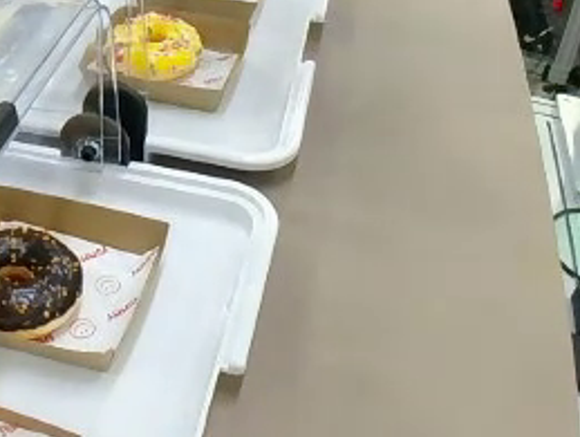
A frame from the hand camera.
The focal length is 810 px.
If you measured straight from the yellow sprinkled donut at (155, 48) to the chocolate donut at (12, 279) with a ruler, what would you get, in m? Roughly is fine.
0.34 meters
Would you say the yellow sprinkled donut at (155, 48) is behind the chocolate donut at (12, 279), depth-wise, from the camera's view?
yes
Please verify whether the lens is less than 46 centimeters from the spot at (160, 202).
no
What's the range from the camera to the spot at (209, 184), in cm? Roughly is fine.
67 centimeters
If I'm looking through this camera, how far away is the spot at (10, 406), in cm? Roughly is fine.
48 centimeters
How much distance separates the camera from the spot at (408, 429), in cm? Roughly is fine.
57 centimeters
